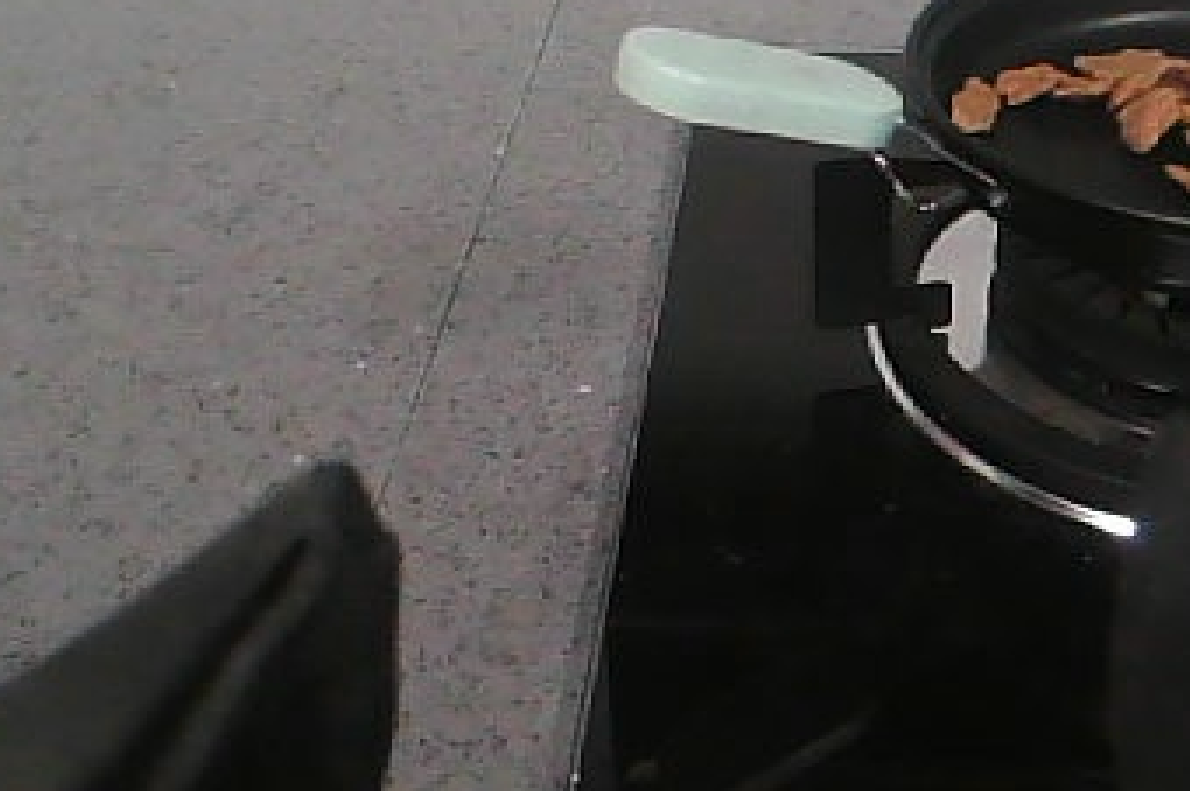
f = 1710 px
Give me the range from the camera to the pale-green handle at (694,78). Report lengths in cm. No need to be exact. About 35 centimetres
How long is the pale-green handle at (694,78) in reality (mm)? About 63 millimetres
